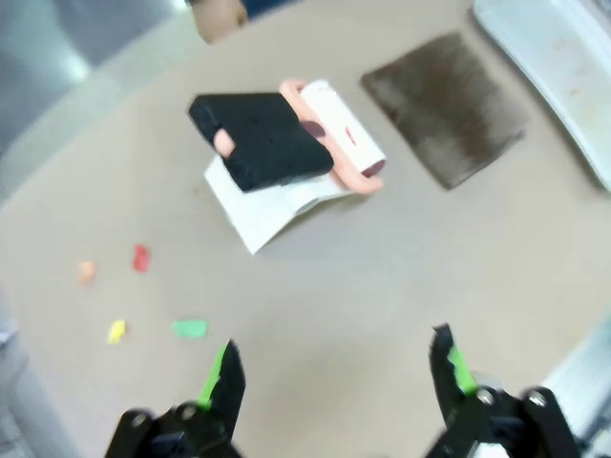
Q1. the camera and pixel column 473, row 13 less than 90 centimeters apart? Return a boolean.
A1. True

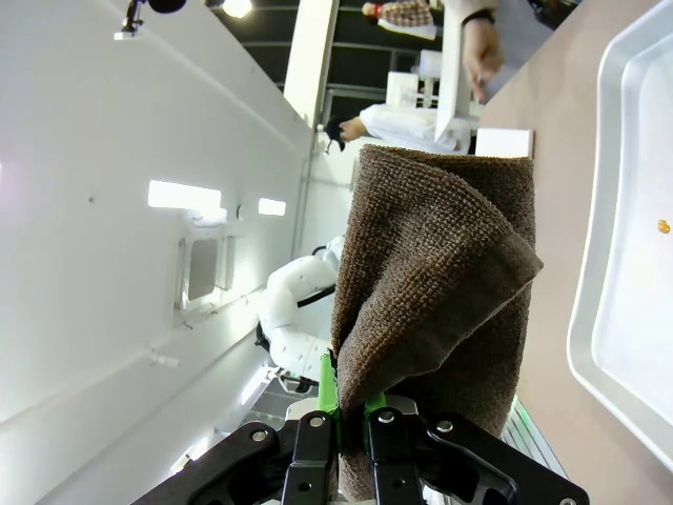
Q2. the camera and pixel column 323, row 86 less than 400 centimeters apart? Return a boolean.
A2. False

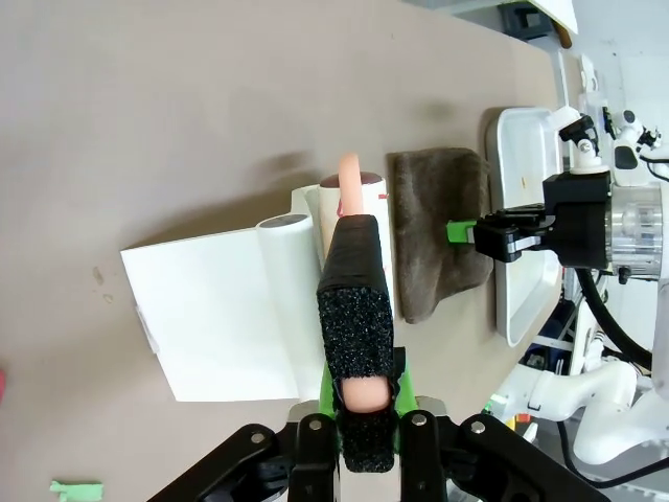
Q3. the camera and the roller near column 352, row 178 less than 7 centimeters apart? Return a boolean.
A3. False

